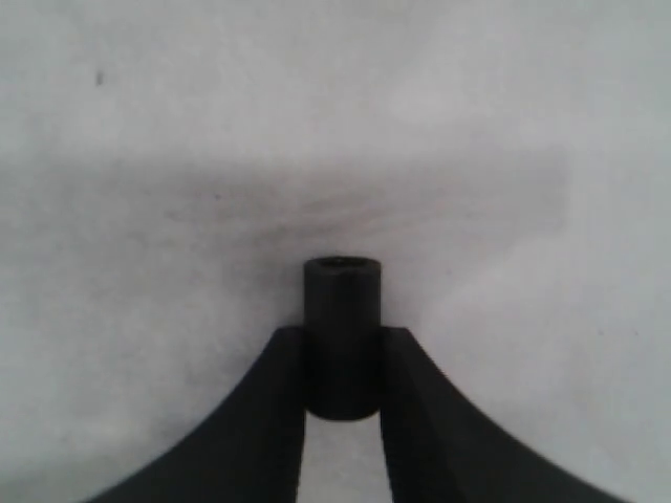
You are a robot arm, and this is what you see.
the short black sleeve located at (x=343, y=335) z distance from camera (centimetres) = 11
depth of pixel (x=420, y=66) (centimetres) = 12
depth at pixel (x=354, y=477) (centimetres) = 14
pixel (x=420, y=66) ↔ the short black sleeve located at (x=343, y=335) distance (centimetres) = 6
camera-nearest of pixel (x=177, y=320) and pixel (x=493, y=374) = pixel (x=177, y=320)
pixel (x=336, y=230) depth (centimetres) = 12
sensor-to-pixel (x=346, y=27) distance (centimetres) = 11
pixel (x=380, y=219) camera depth (centimetres) = 13
